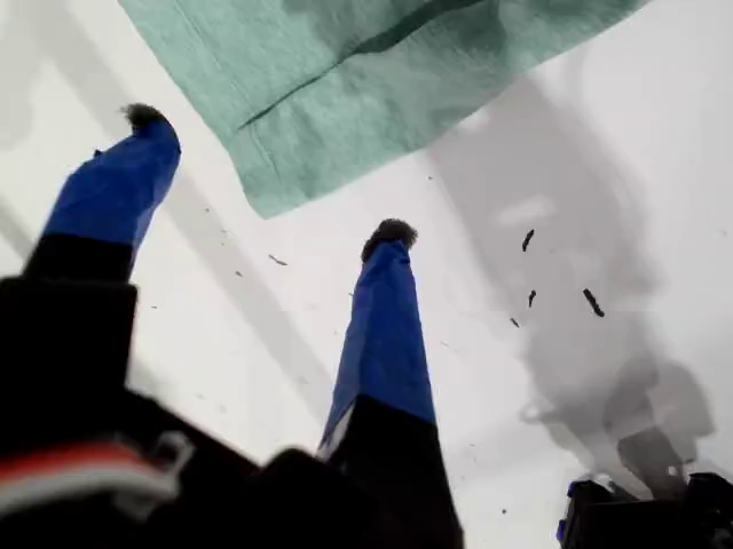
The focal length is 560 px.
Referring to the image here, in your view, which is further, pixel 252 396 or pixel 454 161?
pixel 252 396

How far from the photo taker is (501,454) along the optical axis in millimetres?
323

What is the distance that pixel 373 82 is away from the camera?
22.4cm

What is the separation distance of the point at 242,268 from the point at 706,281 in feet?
0.727

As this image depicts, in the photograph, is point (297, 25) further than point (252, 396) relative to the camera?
No

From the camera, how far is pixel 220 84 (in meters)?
0.252

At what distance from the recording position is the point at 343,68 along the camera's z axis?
0.740 feet

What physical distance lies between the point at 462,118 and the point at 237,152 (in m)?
0.111

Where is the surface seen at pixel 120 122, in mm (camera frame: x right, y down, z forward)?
(-122, -77, 286)

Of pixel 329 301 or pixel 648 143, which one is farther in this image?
pixel 329 301

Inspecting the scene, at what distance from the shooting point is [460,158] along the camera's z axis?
0.231m

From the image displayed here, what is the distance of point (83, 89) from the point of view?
0.282 m

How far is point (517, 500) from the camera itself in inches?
13.40

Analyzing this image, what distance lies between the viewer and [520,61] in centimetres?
20.0

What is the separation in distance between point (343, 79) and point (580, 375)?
0.574 feet

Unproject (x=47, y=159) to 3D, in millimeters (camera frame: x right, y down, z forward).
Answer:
(-177, -65, 319)

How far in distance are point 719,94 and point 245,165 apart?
0.636ft

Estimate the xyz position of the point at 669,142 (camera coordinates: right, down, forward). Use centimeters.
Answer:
(10.8, -4.7, 19.9)

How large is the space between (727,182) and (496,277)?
3.72 inches

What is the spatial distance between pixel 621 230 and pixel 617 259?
0.013m

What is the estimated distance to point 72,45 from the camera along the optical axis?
27.0cm
